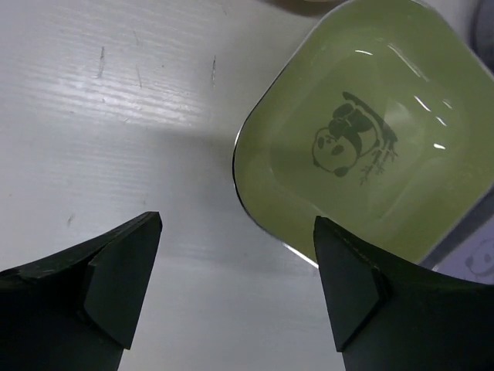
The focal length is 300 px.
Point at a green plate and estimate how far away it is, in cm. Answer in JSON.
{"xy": [369, 135], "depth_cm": 19.6}
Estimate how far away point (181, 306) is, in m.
0.22
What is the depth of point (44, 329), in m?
0.07
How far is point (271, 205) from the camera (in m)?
0.20
